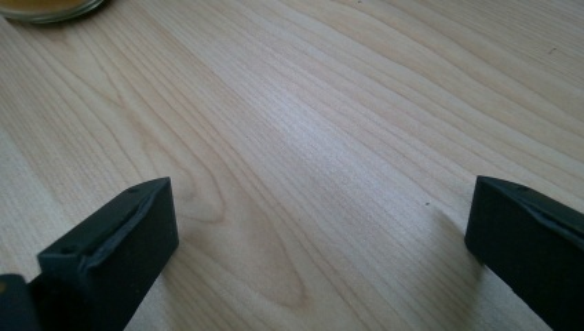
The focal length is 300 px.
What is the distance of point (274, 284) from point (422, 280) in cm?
4.6

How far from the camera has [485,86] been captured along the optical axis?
130 millimetres

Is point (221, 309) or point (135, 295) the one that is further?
point (221, 309)

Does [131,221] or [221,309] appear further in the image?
[221,309]

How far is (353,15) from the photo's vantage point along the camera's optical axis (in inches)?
5.93

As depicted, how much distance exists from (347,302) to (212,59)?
113mm

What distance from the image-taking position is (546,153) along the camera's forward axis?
11.5 centimetres

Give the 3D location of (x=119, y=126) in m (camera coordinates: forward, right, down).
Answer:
(0.119, -0.069, -0.016)

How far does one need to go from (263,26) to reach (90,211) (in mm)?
110

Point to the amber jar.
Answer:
(50,10)

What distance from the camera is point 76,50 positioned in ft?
0.45

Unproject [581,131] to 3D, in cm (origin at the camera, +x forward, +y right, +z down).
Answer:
(12.0, 11.7, -1.4)

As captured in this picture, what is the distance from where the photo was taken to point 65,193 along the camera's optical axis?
10.6 cm

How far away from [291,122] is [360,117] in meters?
0.03

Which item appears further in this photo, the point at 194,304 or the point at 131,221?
the point at 194,304

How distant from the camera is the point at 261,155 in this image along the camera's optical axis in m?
0.11

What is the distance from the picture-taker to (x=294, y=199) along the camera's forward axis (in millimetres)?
106

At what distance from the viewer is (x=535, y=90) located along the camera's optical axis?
0.425 feet
